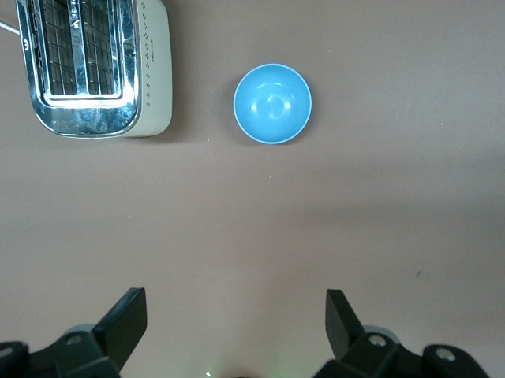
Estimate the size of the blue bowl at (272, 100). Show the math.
Real size ≈ 13.6 cm
Edges: (272, 64), (272, 143)
Size in pixels = 143 - 64 = 79 px
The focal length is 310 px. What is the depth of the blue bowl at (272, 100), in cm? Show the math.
Distance = focal length * real size / size in pixels = 310 * 13.6 / 79 = 53.4 cm
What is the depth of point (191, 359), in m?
0.68
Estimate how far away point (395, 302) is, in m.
0.64
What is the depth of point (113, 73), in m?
0.41
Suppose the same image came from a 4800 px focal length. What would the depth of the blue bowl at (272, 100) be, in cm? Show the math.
Distance = focal length * real size / size in pixels = 4800 * 13.6 / 79 = 826.3 cm
